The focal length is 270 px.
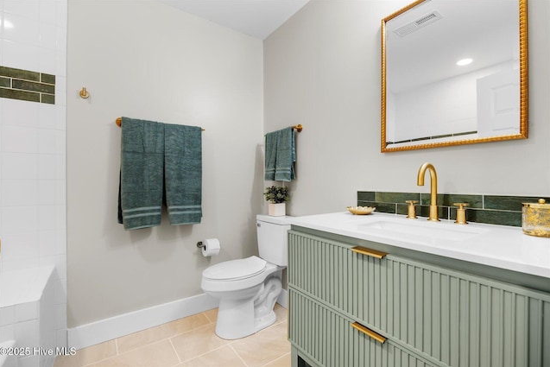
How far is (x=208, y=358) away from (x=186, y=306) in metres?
0.61

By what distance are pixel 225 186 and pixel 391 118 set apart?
55.4 inches

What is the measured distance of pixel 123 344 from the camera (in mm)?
1742

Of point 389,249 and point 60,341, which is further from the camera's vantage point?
point 60,341

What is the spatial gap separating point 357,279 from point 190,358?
1204mm

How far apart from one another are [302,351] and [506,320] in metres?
0.90

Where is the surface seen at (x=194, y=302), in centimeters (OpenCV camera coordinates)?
(-64, 95, 215)

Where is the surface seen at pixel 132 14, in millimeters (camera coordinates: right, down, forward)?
(-1007, -1196, 1905)

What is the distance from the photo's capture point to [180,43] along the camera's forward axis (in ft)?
6.90

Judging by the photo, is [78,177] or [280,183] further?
[280,183]

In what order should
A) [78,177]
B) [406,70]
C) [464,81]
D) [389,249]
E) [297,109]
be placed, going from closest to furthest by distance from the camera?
[389,249] < [464,81] < [406,70] < [78,177] < [297,109]

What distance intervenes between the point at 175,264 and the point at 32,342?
96 centimetres

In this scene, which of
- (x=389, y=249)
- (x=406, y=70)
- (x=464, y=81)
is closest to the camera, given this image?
(x=389, y=249)

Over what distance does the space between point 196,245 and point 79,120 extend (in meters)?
1.18

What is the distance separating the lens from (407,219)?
1294 mm

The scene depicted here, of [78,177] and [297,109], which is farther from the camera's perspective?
[297,109]

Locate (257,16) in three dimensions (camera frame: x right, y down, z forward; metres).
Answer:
(-0.14, -1.34, 2.18)

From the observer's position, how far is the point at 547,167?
0.97 m

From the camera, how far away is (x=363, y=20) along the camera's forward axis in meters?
1.61

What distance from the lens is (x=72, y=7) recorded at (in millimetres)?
1698

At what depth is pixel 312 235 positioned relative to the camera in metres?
1.20

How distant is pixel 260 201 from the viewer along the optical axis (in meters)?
2.53

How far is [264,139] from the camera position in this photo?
2.52 m
